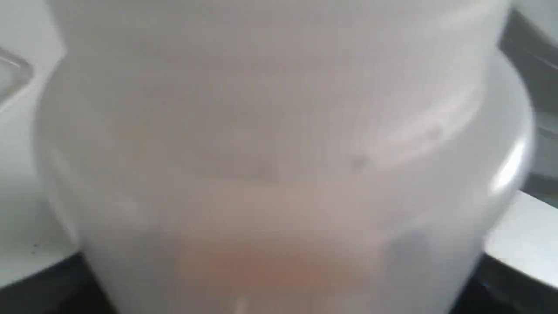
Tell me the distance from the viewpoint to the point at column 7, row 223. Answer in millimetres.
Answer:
I'd say 311 millimetres.
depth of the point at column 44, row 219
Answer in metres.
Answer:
Depth: 0.322 metres.
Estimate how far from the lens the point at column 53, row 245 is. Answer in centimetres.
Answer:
Maybe 31.2 centimetres.
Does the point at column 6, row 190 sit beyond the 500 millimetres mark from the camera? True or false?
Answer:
false
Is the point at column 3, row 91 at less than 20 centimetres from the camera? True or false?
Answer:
false
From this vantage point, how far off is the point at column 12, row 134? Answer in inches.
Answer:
Roughly 14.0 inches.
